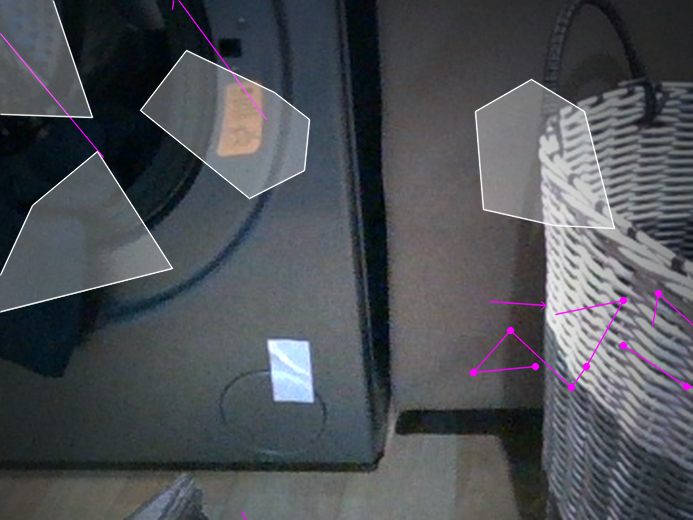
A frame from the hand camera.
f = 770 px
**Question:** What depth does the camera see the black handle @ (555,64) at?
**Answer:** 58.6cm

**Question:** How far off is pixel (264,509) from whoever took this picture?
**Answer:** 82.3cm

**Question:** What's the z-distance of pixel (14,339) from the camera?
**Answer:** 74.9cm

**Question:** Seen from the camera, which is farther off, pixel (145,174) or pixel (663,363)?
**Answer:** pixel (145,174)

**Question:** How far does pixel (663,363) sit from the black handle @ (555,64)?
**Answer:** 28.0cm

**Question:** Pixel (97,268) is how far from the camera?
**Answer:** 77.3cm

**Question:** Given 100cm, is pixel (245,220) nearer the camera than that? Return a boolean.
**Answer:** true

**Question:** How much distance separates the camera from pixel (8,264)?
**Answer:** 74.4cm

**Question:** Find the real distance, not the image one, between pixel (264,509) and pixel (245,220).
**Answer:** 32.1cm

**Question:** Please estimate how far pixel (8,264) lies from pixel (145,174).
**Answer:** 15.0cm

